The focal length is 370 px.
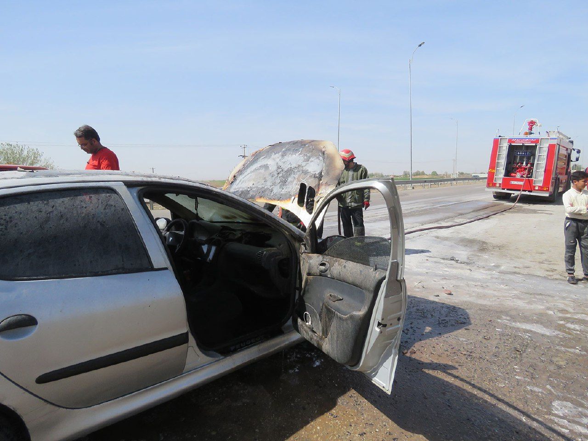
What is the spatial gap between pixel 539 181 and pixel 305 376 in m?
17.2

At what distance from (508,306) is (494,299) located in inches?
9.1

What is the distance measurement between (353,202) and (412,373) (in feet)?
11.4

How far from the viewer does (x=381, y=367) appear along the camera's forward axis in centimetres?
208

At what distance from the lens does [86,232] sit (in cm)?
185

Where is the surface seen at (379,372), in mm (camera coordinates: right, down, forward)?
(486, 863, 2090)

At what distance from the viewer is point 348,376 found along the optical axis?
278 cm

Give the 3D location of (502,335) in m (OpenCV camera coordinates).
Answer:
(1.96, 1.08, 3.46)

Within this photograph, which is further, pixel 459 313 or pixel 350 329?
pixel 459 313

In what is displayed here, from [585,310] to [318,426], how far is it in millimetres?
3542

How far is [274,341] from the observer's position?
103 inches

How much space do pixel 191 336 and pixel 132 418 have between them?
0.72 m

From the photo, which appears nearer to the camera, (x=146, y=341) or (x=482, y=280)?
(x=146, y=341)

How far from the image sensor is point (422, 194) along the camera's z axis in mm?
22953

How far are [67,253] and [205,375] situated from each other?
1.04 metres

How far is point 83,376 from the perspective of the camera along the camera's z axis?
5.59ft

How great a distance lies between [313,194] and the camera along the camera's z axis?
149 inches

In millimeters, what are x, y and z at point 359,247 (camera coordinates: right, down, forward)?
(422, 175, 2357)

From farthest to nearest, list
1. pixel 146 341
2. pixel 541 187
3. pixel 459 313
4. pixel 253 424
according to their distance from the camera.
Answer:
pixel 541 187
pixel 459 313
pixel 253 424
pixel 146 341

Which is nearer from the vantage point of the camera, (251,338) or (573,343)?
(251,338)

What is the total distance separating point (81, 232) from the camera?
1833 millimetres

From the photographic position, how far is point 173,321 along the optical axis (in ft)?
6.51

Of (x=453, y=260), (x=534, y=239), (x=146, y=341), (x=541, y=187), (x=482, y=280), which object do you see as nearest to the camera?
(x=146, y=341)
